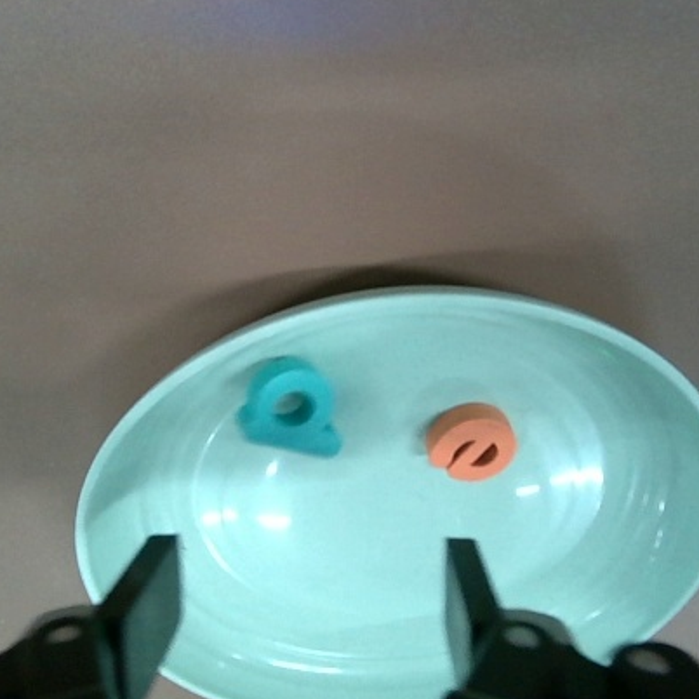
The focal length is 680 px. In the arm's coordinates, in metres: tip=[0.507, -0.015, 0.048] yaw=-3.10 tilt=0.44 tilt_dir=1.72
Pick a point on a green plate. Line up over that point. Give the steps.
Green plate: pixel (635, 426)
Spot straight below the gripper: (314, 459)
Error right in the image: about 0.096 m
Error up in the image: about 0.004 m
Image right, in the arm's axes = (cos(yaw), sin(yaw)) = (cos(-3.10), sin(-3.10)) = (-0.999, -0.042)
Image up, in the arm's axes = (-sin(yaw), cos(yaw)) = (0.042, -0.999)
Move = error right * image right + error up * image up = 0.096 * (-0.999, -0.042) + 0.004 * (0.042, -0.999) = (-0.096, -0.008) m
Target = tip + move = (0.507, -0.015) + (-0.096, -0.008) = (0.411, -0.023) m
Length of the move = sqrt((-0.096)^2 + (-0.008)^2) = 0.096 m
Lined up already (within 0.02 m)? 0.096 >= 0.02, so no
